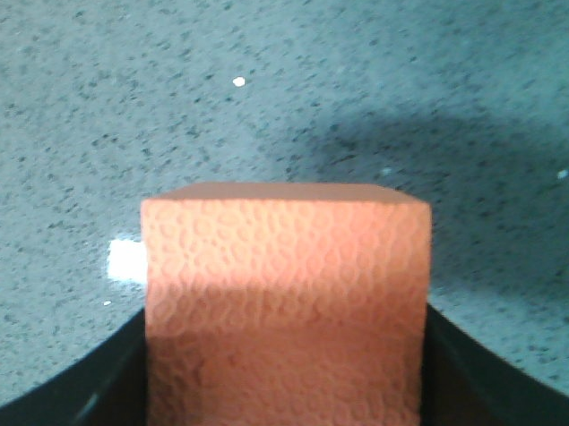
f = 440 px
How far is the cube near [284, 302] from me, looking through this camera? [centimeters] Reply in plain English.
The range from the camera to the cube near [284, 302] is 9.2 cm.

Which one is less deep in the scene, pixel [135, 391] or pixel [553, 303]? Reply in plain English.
Looking at pixel [135, 391] and pixel [553, 303], the camera sits closer to pixel [135, 391].

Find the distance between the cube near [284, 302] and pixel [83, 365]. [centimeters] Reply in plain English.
A string stretched from the cube near [284, 302] to pixel [83, 365] would measure 3.9 cm.

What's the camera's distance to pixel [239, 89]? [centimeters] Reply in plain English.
The camera depth at pixel [239, 89] is 20.8 cm.

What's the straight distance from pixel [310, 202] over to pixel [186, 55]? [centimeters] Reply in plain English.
Pixel [310, 202] and pixel [186, 55] are 15.1 cm apart.

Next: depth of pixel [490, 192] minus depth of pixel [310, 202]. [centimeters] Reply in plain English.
Compared with pixel [310, 202], pixel [490, 192] is farther from the lens by 10.5 cm.

